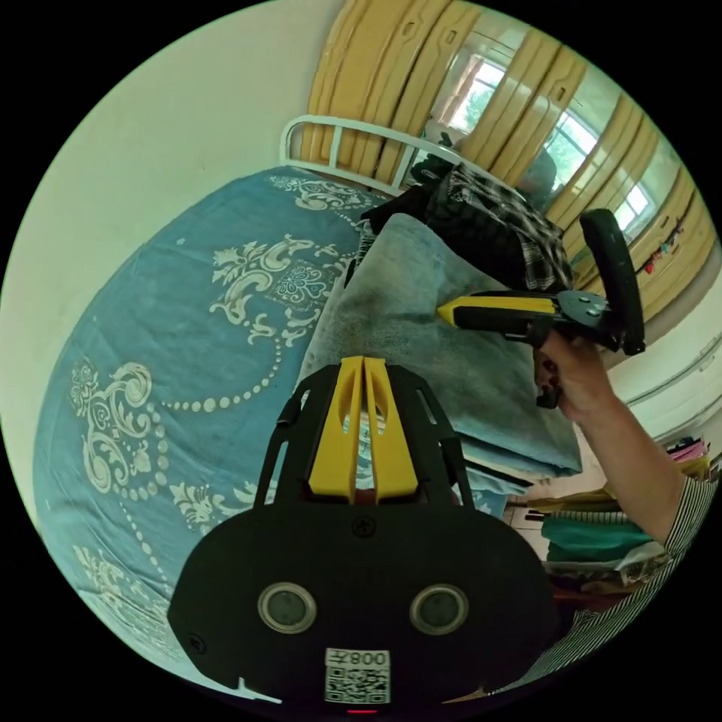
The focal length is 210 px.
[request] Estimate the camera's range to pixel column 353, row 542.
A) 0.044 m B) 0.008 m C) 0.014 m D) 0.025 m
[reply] A)
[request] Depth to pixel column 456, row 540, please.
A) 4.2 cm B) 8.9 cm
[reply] A)
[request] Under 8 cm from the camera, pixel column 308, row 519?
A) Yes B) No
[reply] A)
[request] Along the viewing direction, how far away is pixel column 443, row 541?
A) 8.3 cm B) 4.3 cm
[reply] B)
